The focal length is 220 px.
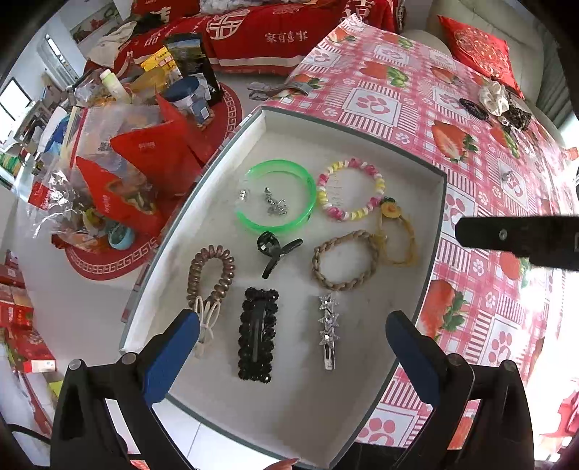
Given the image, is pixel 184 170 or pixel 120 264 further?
pixel 120 264

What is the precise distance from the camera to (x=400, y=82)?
0.267m

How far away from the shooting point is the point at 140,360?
63 millimetres

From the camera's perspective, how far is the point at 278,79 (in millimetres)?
1008

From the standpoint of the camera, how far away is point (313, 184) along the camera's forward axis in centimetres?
19.9

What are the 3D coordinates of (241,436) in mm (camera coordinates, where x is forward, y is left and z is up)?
(143, 45, -170)

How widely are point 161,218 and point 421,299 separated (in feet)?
1.613

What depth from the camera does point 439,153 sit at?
0.223m

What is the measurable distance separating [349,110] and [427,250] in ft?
0.669

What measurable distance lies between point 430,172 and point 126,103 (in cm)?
73.2

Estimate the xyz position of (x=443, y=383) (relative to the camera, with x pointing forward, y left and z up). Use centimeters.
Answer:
(5.4, -5.3, -4.8)

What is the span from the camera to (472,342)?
0.160 meters

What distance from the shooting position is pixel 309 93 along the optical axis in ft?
0.872

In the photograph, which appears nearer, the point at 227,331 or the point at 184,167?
the point at 227,331

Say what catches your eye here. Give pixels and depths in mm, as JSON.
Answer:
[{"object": "silver star clip", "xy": [330, 335], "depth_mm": 168}, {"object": "shallow white tray", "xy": [403, 289], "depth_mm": 177}, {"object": "black beaded rectangular clip", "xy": [256, 334], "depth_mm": 166}]

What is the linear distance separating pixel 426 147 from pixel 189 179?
1.369 ft

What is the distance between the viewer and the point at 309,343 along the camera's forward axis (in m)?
0.170
